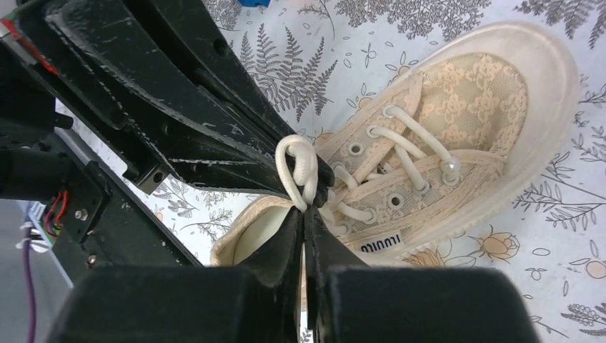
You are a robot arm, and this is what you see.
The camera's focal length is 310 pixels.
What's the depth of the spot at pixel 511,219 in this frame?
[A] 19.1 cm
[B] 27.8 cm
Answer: A
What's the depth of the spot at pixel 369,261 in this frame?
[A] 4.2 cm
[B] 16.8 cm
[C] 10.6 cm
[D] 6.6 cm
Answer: B
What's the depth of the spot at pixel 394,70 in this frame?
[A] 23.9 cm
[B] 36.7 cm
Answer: A
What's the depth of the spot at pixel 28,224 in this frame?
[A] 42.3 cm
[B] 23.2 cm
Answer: A
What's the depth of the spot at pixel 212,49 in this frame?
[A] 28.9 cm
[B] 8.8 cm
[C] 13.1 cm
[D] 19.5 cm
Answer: C
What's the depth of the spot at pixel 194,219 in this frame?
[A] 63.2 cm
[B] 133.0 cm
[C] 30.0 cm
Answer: C
